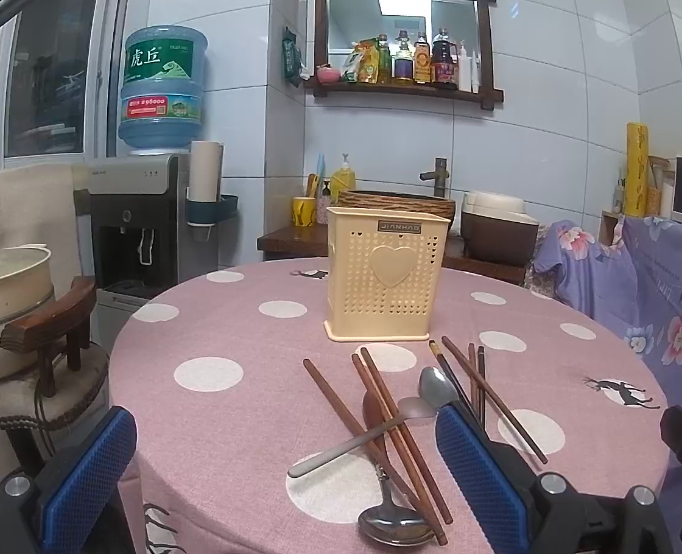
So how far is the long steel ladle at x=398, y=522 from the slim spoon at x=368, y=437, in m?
0.085 m
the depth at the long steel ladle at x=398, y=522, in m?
0.184 m
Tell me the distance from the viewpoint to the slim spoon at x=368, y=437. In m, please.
0.265 m
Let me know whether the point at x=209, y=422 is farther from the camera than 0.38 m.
no
